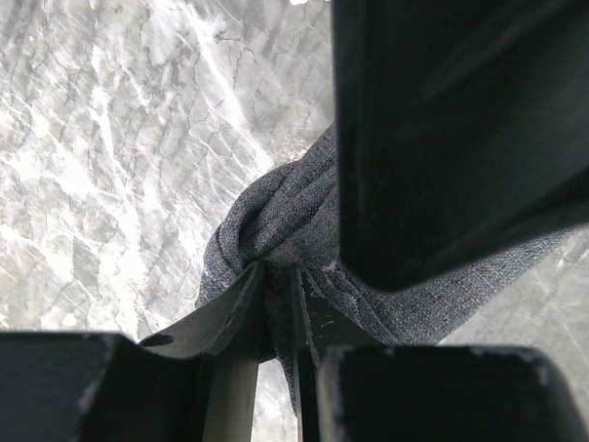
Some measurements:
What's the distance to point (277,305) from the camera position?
14.8 centimetres.
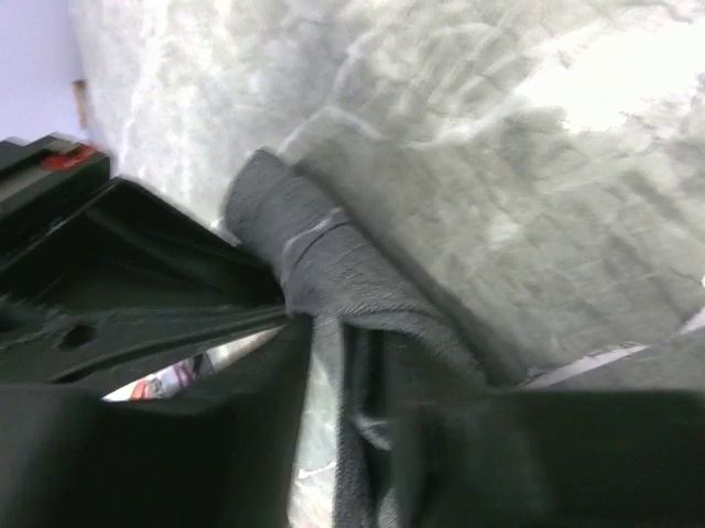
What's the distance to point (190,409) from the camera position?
6.8 centimetres.
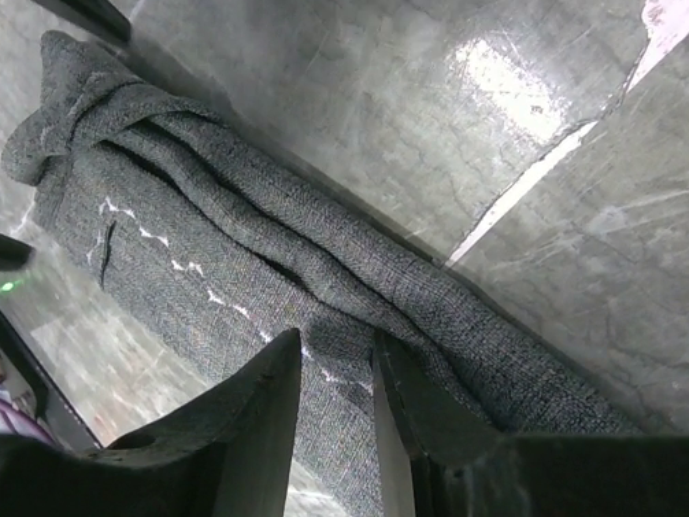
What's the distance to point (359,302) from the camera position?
14.1 centimetres.
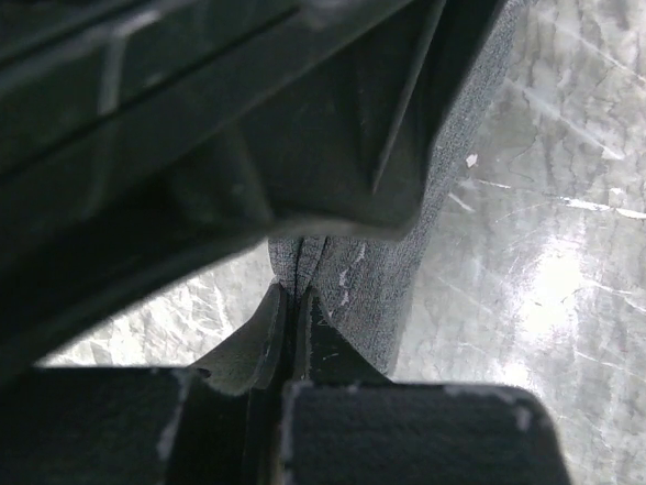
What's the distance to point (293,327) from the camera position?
10.8 centimetres.
